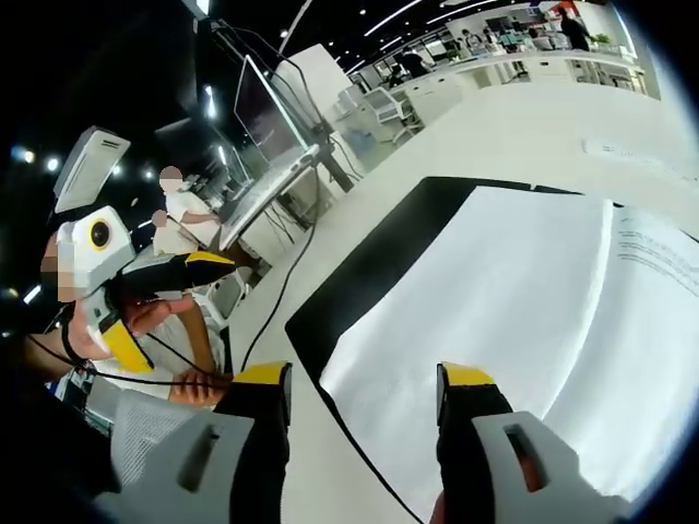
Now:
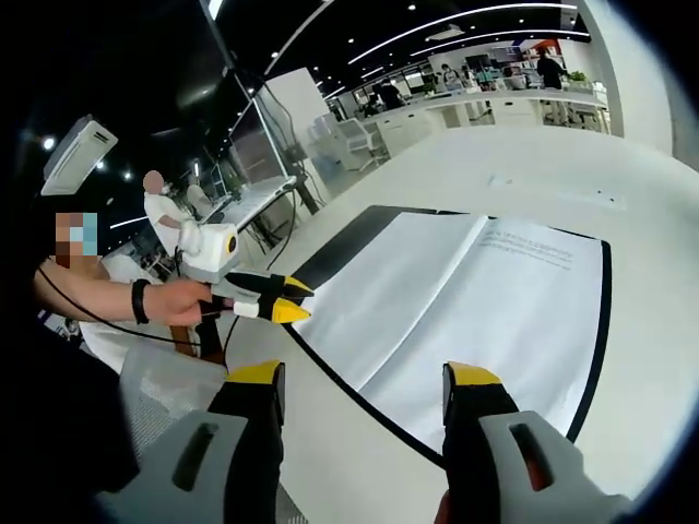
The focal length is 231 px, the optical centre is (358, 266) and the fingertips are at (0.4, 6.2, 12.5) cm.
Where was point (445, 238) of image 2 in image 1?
[561, 229]
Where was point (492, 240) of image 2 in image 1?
[636, 250]
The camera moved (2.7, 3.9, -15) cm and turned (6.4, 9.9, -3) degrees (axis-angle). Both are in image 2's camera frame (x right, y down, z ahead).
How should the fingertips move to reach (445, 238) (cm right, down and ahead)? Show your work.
Match in image 1: (561, 229)
Lens distortion: too large to triangulate
Estimated depth ≈ 31.6 cm
Right of the camera ≈ 12.6 cm
Down from the camera ≈ -4.1 cm
Offset = (right, down, depth) - fingertips = (12.6, -4.1, 31.6) - (0.4, 6.2, 12.5) = (12.2, -10.3, 19.1) cm
Between the fingers? no
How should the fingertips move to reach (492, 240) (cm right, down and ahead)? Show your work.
Match in image 1: (636, 250)
Lens distortion: too large to triangulate
Estimated depth ≈ 26.3 cm
Right of the camera ≈ 17.4 cm
Down from the camera ≈ -3.4 cm
Offset = (right, down, depth) - fingertips = (17.4, -3.4, 26.3) - (0.4, 6.2, 12.5) = (17.0, -9.6, 13.8) cm
Between the fingers? no
